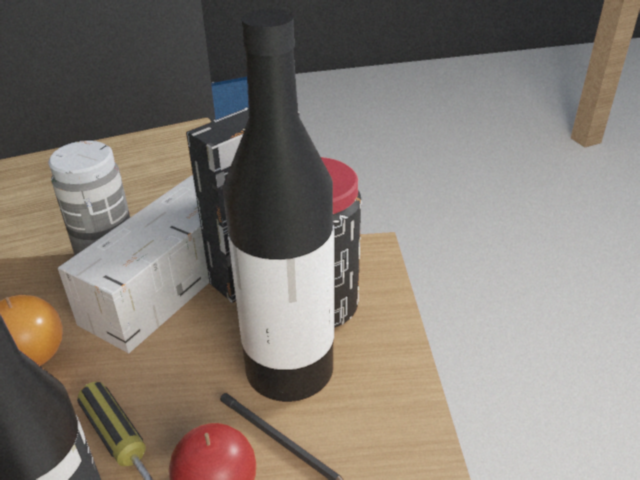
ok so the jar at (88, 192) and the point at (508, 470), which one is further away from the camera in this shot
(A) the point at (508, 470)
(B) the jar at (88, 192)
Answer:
(A) the point at (508, 470)
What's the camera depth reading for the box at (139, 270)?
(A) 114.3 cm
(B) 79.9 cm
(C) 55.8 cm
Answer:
(C) 55.8 cm
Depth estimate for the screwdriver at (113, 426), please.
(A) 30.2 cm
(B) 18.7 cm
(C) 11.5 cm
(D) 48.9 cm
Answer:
(D) 48.9 cm
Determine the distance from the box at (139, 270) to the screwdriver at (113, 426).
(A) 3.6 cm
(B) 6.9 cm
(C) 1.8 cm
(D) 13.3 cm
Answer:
(D) 13.3 cm
